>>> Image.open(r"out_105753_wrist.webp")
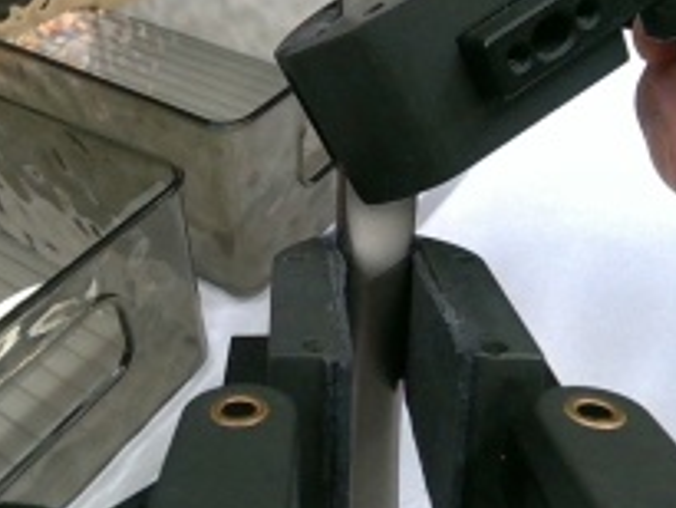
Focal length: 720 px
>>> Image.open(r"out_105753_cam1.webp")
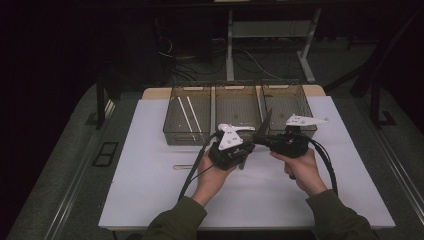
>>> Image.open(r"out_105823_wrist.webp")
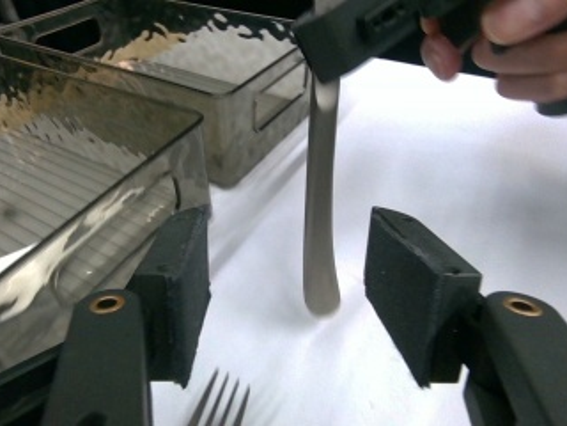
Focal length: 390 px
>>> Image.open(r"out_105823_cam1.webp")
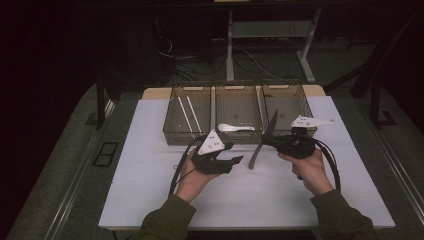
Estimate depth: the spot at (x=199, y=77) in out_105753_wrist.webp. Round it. around 15 inches
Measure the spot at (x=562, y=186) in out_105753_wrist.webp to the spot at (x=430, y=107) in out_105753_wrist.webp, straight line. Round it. around 10 inches
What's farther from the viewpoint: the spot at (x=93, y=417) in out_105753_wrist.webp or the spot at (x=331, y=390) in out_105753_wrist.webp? the spot at (x=93, y=417) in out_105753_wrist.webp
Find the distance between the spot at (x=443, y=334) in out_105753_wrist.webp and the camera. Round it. around 3 inches
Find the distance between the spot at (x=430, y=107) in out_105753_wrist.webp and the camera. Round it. around 4 inches
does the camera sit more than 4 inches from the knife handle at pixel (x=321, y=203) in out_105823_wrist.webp yes
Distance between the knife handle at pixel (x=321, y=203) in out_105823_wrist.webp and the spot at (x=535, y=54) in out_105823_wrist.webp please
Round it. around 4 inches
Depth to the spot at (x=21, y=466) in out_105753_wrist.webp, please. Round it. around 7 inches
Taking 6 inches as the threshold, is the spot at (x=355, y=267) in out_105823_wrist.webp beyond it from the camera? yes
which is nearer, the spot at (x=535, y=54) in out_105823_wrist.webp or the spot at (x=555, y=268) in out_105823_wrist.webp the spot at (x=535, y=54) in out_105823_wrist.webp
